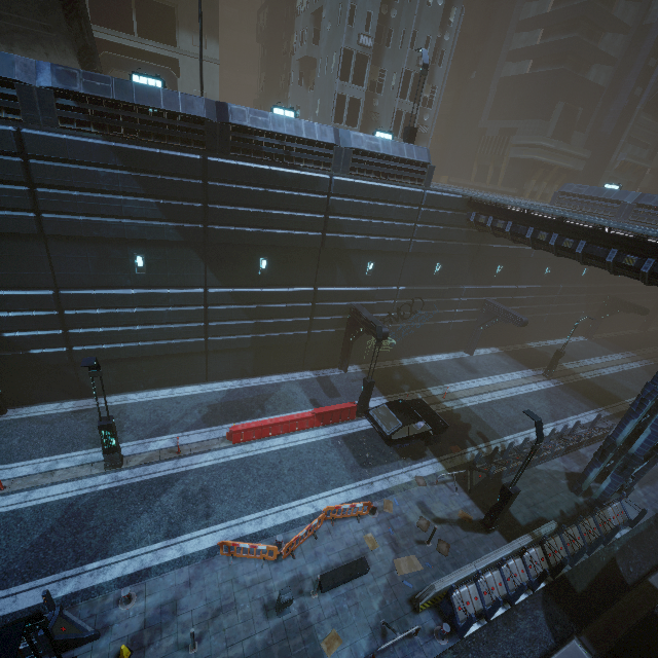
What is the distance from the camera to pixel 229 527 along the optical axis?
12.3 meters

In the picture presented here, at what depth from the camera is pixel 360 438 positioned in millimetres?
17328

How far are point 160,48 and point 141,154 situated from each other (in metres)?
20.6

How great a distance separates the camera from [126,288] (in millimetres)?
15273

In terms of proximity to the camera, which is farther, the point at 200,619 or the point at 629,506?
the point at 629,506

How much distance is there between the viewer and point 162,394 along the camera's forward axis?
17938mm

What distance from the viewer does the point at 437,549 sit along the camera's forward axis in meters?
12.8

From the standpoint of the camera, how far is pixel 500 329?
1147 inches

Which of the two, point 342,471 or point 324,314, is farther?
point 324,314

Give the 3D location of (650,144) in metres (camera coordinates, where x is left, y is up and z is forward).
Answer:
(-42.66, 24.51, 43.69)

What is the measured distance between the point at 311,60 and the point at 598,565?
43509 millimetres

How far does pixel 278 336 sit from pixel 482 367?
1684cm

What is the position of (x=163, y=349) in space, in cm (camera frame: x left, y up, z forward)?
(857, -104, 1708)

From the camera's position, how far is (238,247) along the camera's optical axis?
53.7ft

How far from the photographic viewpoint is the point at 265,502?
44.0 feet

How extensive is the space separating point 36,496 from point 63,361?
5.86 metres

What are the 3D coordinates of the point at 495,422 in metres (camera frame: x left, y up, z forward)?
(-10.26, -5.75, 20.33)

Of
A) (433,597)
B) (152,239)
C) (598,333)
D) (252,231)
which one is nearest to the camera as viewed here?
(433,597)

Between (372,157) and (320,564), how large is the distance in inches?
730

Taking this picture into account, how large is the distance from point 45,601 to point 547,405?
2684cm

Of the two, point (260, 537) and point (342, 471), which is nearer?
point (260, 537)

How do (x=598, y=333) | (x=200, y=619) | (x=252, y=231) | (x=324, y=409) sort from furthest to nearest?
(x=598, y=333) > (x=324, y=409) > (x=252, y=231) > (x=200, y=619)

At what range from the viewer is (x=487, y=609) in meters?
10.9
